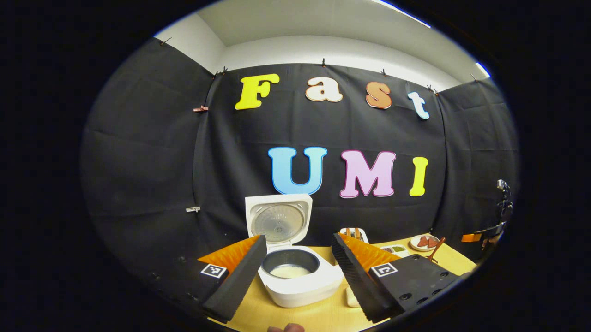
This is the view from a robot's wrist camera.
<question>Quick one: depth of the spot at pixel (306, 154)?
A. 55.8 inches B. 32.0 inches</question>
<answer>B</answer>
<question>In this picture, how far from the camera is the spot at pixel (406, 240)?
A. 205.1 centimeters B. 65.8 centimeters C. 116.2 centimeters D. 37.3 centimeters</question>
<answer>B</answer>
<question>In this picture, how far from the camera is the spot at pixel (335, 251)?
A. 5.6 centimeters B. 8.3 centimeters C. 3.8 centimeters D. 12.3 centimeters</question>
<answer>D</answer>
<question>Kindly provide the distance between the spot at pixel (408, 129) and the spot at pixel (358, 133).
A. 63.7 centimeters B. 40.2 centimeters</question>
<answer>B</answer>
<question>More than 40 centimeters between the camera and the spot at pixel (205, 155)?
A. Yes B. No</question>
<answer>A</answer>
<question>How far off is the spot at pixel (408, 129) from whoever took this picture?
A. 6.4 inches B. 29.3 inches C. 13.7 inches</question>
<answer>B</answer>
